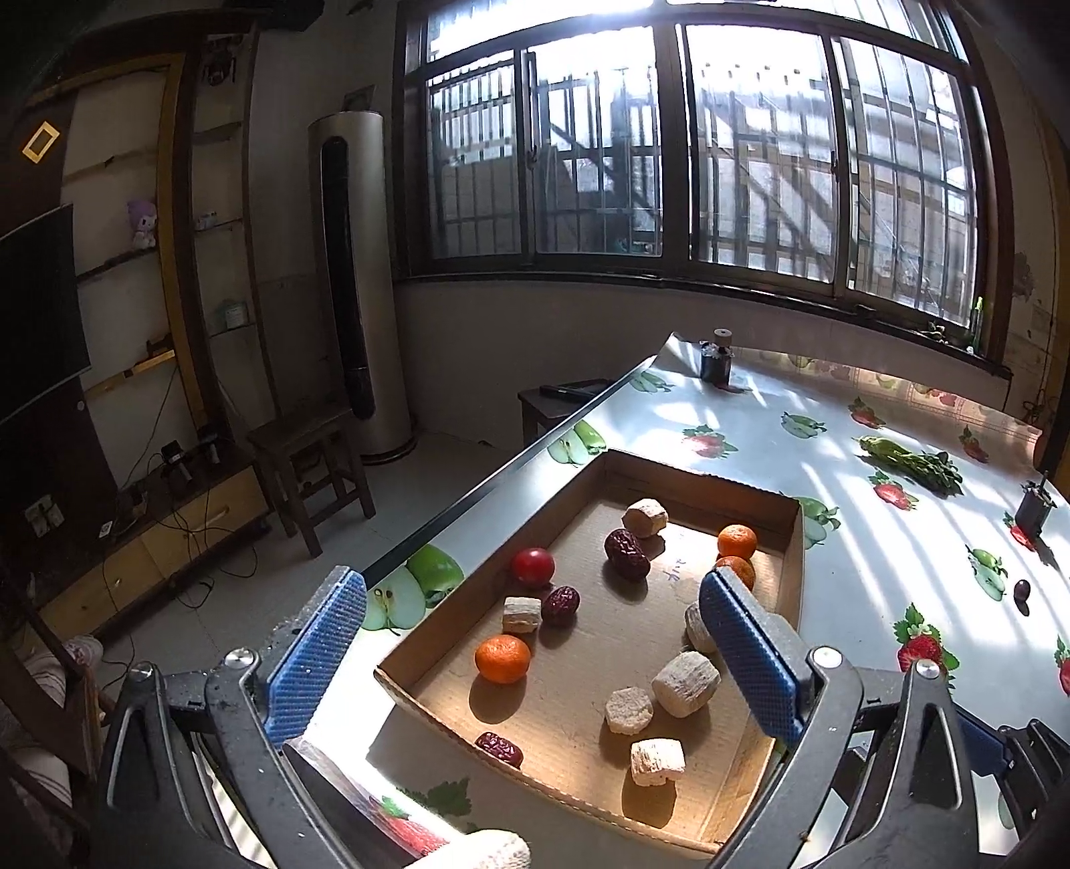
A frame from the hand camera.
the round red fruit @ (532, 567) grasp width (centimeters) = 3.0
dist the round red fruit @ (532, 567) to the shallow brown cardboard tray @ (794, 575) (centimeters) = 19.7
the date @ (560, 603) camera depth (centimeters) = 25.9
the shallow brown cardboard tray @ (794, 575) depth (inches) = 9.9
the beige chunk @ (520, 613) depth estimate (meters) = 0.247
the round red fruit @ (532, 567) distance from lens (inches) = 11.1
